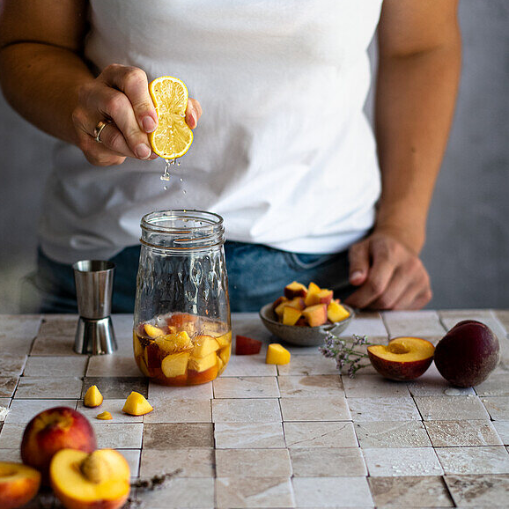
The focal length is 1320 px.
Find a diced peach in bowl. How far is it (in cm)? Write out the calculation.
Pixel: (306, 314)
Opposite edges: (260, 317), (352, 311)
Size in the image = sqrt((352 - 260)^2 + (317 - 311)^2) = 92 px
Physical size ≈ 9.5 cm
Distance from the camera = focal length * physical size / size in the image = 1320 * 9.5 / 92 = 136.3 cm
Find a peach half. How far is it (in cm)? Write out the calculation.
Pixel: (91, 481)
Opposite edges: (49, 473), (129, 489)
Size in the image = sqrt((129 - 49)^2 + (489 - 473)^2) = 82 px
Physical size ≈ 6.6 cm
Distance from the camera = focal length * physical size / size in the image = 1320 * 6.6 / 82 = 106.2 cm
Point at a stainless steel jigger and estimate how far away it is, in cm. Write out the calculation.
Pixel: (94, 306)
Opposite edges: (93, 260), (95, 353)
Size in the image = sqrt((95 - 93)^2 + (353 - 260)^2) = 93 px
Physical size ≈ 9.5 cm
Distance from the camera = focal length * physical size / size in the image = 1320 * 9.5 / 93 = 134.8 cm
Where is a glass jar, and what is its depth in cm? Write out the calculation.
Pixel: (181, 298)
Opposite edges: (181, 210), (181, 384)
Size in the image = 384 - 210 = 174 px
Physical size ≈ 16.8 cm
Distance from the camera = focal length * physical size / size in the image = 1320 * 16.8 / 174 = 127.4 cm
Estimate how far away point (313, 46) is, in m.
1.42
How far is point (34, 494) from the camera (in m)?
1.09
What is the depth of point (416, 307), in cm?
150.2
